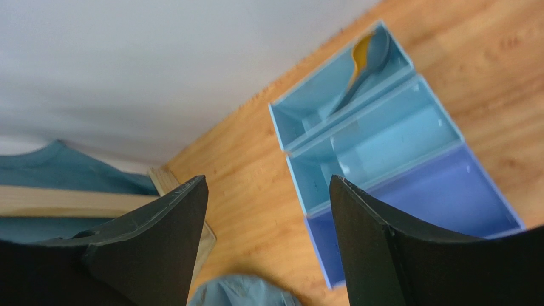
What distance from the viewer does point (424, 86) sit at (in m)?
0.252

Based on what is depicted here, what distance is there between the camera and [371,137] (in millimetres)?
342

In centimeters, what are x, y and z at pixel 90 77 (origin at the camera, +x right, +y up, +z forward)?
(-25.6, 10.8, 39.1)

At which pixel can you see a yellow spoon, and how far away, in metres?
(365, 58), 0.313 metres

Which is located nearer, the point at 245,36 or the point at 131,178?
the point at 245,36

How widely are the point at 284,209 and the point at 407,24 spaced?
0.302 metres

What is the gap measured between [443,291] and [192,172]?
1.867 feet

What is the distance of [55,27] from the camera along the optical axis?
0.318 m

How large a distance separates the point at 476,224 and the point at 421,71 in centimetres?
17.9

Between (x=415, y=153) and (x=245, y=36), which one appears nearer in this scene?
(x=415, y=153)

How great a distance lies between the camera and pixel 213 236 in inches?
19.63

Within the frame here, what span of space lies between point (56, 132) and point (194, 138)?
24.5cm

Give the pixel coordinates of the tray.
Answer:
(383,143)

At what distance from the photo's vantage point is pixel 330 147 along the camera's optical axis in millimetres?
338

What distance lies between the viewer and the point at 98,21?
321 millimetres

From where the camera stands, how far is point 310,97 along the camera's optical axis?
377 millimetres

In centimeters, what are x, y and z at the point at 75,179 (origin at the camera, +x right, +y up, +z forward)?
(-34.8, -4.9, 48.9)

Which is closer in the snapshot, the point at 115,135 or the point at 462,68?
the point at 462,68

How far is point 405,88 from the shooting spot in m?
0.267
